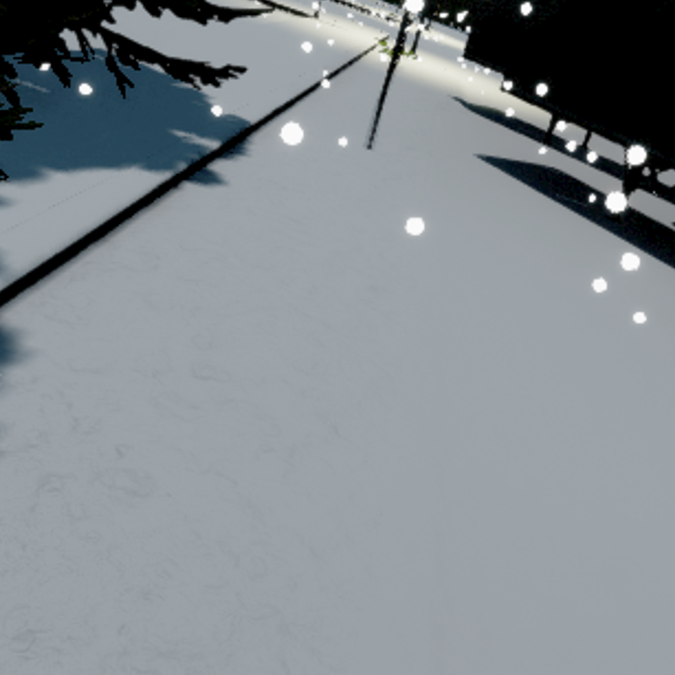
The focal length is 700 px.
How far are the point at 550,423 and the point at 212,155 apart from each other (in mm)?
5049

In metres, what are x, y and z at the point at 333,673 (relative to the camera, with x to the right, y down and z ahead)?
(0.00, 1.39, 2.91)

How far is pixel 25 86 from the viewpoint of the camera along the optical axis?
8.29 m

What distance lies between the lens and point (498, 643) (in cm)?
327

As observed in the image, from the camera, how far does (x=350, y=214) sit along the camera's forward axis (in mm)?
8059

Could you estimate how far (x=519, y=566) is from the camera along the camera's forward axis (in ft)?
12.3

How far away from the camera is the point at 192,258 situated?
587 centimetres

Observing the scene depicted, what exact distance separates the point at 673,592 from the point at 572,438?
1.46 metres

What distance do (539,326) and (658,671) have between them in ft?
13.2

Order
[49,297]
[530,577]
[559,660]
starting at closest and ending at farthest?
[559,660] < [530,577] < [49,297]

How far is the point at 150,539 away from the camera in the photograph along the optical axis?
3194 mm

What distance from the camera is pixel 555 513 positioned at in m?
4.25

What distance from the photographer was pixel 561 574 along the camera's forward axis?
12.4ft

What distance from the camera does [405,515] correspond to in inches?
154

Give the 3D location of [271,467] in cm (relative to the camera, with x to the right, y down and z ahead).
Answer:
(-33, 69, 382)

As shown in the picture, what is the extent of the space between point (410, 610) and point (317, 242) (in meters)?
4.30

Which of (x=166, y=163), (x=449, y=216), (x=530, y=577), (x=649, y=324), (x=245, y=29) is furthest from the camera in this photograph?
(x=245, y=29)

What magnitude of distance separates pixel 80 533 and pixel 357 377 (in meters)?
2.27

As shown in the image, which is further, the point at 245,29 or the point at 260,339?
the point at 245,29

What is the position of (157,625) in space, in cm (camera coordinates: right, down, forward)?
(-69, 112, 284)

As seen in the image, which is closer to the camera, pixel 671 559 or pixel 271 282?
pixel 671 559

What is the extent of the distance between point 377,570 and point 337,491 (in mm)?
514

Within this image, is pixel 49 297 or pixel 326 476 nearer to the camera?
pixel 326 476
